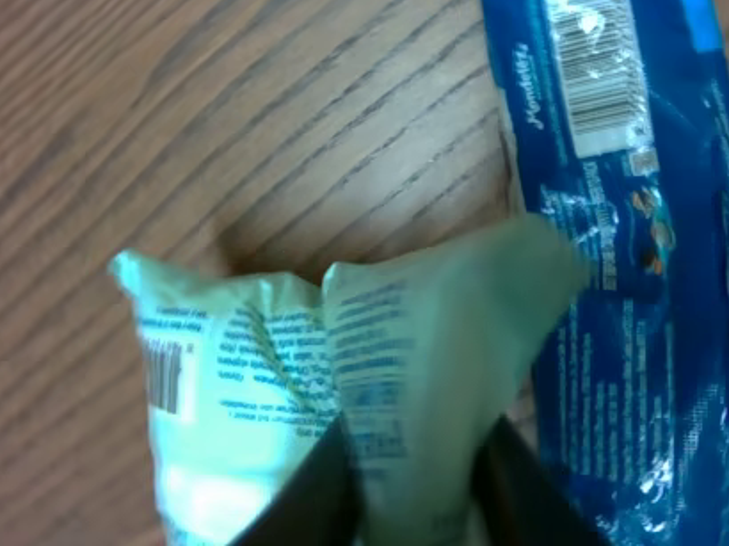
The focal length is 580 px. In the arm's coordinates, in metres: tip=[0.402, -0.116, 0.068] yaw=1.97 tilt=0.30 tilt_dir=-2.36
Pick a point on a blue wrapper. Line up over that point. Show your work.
Blue wrapper: at (601, 27)
Spot straight below the gripper: (420, 435)
Offset right in the picture ≈ 0.034 m
Offset up in the picture ≈ 0.073 m
Picture right, in the arm's axes = (cos(yaw), sin(yaw)) = (cos(1.97), sin(1.97)) = (-0.389, 0.921)
Picture up, in the arm's axes = (-sin(yaw), cos(yaw)) = (-0.921, -0.389)
Move = offset right · picture right + offset up · picture up = 0.034 · (-0.389, 0.921) + 0.073 · (-0.921, -0.389) = (-0.080, 0.003) m
Goal = tip + move = (0.402, -0.116) + (-0.080, 0.003) = (0.322, -0.113) m
Distance to move = √((-0.080)² + 0.003²) = 0.080 m
Already lined up (within 0.02 m)? 0.080 ≥ 0.02, so no
